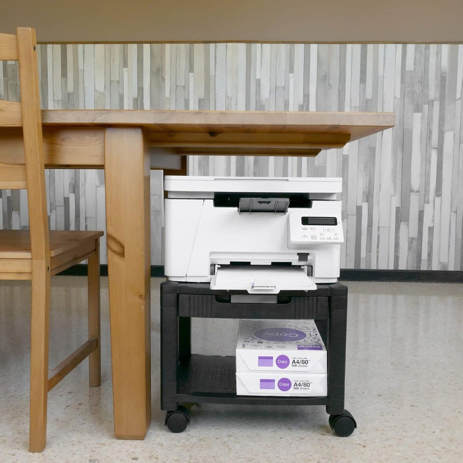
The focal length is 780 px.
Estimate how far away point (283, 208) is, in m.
1.816
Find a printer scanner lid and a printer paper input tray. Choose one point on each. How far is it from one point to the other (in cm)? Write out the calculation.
Printer scanner lid: at (252, 184), depth ≈ 183.2 cm
Printer paper input tray: at (261, 279), depth ≈ 175.6 cm
Gap across the image ≈ 21.9 cm
Depth gap = 183.2 - 175.6 = 7.6 cm
Distance = √(gap across the image² + depth gap²) = √(21.9² + 7.6²) = 23.2 cm
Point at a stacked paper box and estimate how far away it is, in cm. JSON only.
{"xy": [280, 358], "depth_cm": 179.9}
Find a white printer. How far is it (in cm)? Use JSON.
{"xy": [253, 231], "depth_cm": 183.7}
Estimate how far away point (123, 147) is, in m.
1.748
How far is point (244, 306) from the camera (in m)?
1.798
